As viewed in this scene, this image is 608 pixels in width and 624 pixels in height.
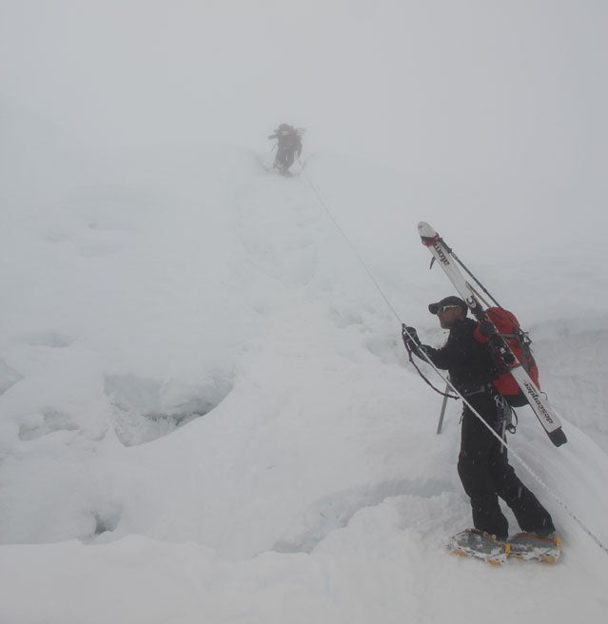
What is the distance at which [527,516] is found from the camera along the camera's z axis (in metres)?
3.19

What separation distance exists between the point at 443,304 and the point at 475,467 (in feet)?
4.93

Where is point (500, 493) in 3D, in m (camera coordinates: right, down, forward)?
(1.71, 1.57, 3.30)

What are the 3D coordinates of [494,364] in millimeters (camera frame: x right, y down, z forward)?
(1764, 489, 3527)

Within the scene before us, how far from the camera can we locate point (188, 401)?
524 centimetres

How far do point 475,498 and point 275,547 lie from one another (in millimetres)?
1783

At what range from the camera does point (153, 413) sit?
16.9 ft

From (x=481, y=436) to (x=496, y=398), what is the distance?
377mm

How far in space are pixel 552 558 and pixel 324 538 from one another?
1.77 metres

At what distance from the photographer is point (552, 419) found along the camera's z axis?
11.1 ft

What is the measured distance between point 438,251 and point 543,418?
215 centimetres

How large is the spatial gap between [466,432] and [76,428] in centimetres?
444

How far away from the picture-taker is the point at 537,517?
3166mm

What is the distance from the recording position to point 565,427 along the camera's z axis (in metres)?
4.31

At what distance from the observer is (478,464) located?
11.0ft

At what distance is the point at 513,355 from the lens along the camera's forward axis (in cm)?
338

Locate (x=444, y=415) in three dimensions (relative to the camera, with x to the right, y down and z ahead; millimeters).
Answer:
(1711, 1255, 4625)

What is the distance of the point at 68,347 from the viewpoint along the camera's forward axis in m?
5.30
